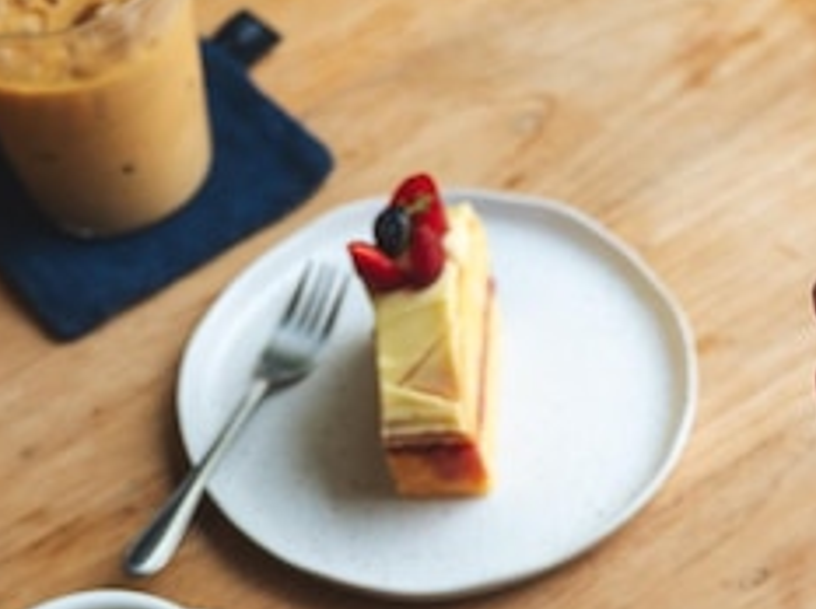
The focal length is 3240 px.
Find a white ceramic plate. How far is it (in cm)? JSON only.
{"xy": [548, 411], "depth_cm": 99.8}
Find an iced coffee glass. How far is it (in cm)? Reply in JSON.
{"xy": [75, 36], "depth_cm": 99.1}
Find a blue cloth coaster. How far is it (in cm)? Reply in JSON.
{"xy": [124, 260], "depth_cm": 103.3}
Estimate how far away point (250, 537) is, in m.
0.965
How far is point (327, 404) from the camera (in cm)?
99.8
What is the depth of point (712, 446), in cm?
98.9
